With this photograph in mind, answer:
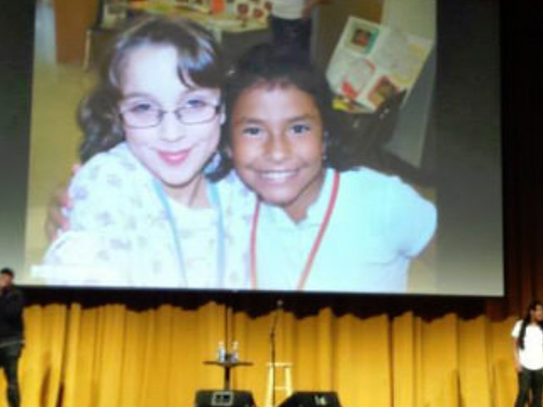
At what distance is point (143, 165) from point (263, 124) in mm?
1457

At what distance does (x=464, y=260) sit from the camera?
49.0 ft

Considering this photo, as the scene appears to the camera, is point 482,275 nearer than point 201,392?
No

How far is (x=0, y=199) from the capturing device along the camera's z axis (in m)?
14.6

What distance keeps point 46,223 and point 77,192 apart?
48 cm

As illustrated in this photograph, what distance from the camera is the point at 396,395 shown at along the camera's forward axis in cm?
1554

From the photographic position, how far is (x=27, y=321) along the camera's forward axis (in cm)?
1505

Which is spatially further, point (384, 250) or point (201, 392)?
point (384, 250)

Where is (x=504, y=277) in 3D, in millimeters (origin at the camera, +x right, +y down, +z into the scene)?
(2749, 870, 15273)

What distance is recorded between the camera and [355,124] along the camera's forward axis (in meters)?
15.0

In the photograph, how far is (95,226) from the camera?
1441 cm

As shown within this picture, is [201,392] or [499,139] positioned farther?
[499,139]

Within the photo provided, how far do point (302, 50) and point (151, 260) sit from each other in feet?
10.0

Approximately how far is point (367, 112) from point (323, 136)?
0.59 meters

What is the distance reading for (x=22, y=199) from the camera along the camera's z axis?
14541 mm

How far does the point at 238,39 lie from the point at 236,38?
30 mm

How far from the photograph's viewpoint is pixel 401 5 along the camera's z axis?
15.3 meters

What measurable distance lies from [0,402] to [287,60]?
201 inches

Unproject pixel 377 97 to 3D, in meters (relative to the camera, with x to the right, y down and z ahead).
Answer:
(1.23, -1.23, 15.05)

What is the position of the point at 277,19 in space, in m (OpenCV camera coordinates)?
(0.07, -2.16, 15.23)

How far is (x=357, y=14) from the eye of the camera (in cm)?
1524
